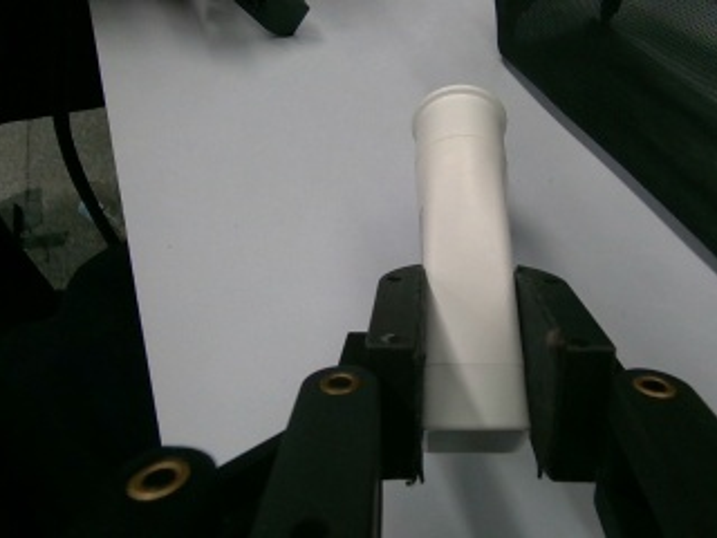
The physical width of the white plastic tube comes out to 1.7 centimetres.
